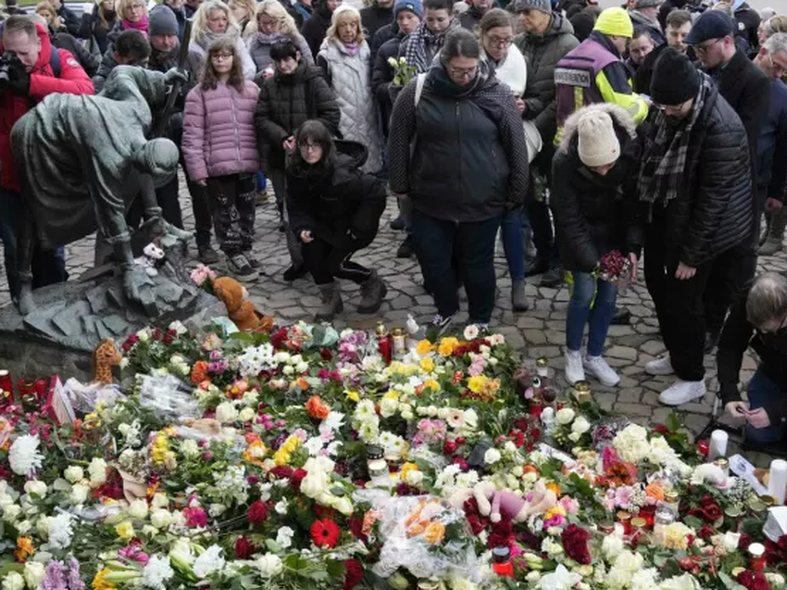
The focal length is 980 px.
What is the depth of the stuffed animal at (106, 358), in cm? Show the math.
Edge pixels: (107, 338), (107, 384)
Actual size ≈ 24.4 cm
Size in pixels = 384 - 338 = 46 px
Depth = focal length · actual size / size in pixels = 980 · 24.4 / 46 = 519.8 cm
